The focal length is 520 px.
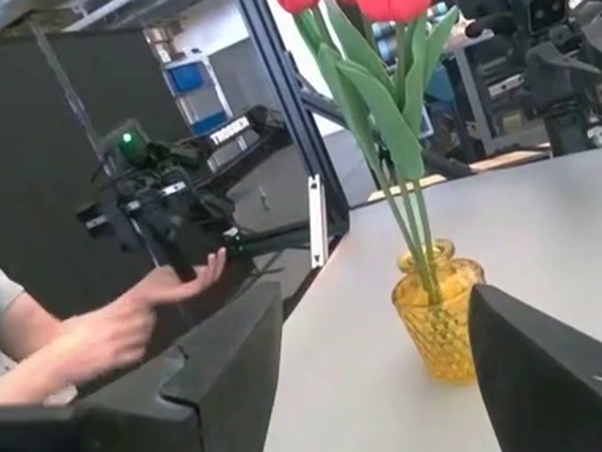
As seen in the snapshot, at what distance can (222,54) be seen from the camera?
4317 millimetres

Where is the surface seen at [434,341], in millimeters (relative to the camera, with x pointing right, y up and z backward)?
(98, -84, -369)

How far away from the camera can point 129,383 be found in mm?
66

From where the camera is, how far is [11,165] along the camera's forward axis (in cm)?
208.9

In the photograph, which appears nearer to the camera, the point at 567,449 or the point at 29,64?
the point at 567,449

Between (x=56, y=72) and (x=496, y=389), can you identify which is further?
(x=56, y=72)

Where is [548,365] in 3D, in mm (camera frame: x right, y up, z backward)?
(36, -20, -73)

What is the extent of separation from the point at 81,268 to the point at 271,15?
184.9 cm

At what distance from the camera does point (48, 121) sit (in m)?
2.279

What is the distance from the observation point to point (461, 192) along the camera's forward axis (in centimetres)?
76.3

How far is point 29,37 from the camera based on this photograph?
2313mm

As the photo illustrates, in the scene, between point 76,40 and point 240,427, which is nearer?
point 240,427

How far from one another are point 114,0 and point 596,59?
182.01 inches

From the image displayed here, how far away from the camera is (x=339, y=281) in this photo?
2.146 feet

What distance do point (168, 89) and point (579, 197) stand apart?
284.0 cm

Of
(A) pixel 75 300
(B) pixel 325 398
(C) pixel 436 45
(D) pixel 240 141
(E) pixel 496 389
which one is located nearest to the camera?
(E) pixel 496 389

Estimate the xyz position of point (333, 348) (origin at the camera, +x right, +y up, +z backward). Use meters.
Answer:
(0.033, -0.122, -0.514)

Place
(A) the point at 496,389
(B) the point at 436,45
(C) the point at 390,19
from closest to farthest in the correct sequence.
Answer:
(A) the point at 496,389
(C) the point at 390,19
(B) the point at 436,45

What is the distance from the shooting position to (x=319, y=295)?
2.097 ft

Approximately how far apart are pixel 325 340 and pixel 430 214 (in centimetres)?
29.2

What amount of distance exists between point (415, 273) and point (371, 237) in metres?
0.375

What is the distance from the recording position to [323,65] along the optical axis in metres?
0.264

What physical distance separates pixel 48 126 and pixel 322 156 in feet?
6.189
